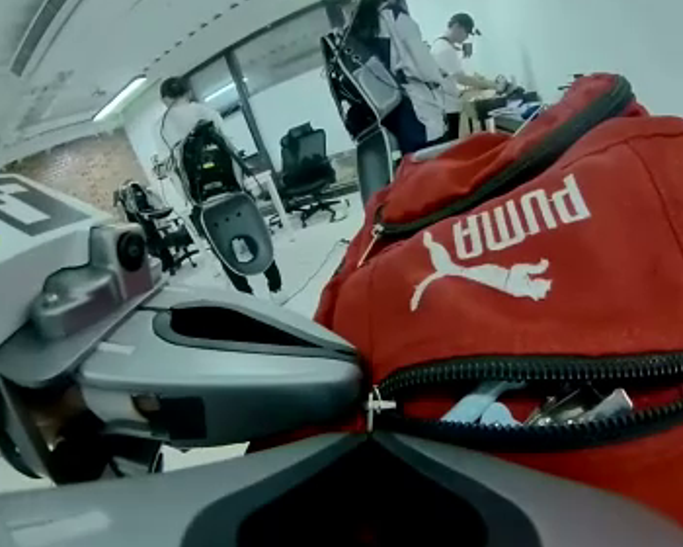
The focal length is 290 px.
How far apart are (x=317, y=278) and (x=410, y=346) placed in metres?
2.020

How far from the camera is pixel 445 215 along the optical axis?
0.174 m

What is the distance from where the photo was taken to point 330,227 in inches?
118.02

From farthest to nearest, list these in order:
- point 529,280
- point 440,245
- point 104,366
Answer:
point 440,245
point 529,280
point 104,366

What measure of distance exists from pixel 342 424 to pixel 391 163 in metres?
1.133

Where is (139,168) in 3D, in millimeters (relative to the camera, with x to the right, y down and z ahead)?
(-3592, -1867, 4658)

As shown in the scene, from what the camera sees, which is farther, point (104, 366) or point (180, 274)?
point (180, 274)

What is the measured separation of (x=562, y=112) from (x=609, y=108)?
0.093 ft

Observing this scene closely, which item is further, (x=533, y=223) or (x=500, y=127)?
(x=500, y=127)

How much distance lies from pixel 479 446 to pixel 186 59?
534.5cm

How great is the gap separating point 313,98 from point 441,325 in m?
4.289

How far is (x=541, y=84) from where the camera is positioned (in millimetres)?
1655

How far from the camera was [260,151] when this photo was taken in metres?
4.279

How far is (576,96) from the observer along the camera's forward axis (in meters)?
0.141

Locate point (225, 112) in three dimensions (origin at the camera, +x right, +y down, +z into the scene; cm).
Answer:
(-179.0, -244.5, 412.5)

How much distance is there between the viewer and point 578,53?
1.061 m

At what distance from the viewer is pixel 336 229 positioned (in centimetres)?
289.8

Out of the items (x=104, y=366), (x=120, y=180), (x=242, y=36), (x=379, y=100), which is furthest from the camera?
(x=120, y=180)

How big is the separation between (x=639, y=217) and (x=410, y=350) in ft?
0.356

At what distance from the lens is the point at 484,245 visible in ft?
0.408

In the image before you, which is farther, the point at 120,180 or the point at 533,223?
the point at 120,180

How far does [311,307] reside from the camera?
1.810 m

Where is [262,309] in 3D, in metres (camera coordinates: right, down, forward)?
(-0.038, 0.017, 0.138)
